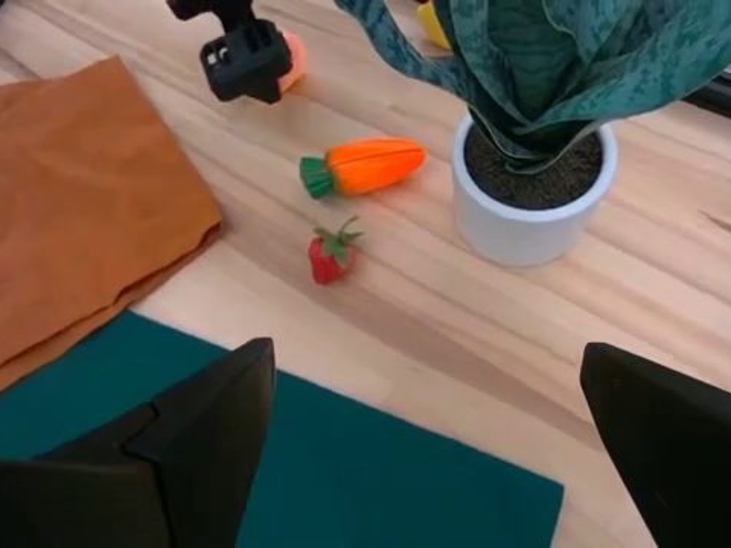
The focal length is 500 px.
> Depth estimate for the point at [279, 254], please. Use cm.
38.1 cm
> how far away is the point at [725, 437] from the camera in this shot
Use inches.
2.7 in
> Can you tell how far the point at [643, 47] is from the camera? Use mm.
194 mm
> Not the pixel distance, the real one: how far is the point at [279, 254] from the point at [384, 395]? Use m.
0.133 m
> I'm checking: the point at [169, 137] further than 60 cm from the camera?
No
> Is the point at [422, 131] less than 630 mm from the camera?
Yes
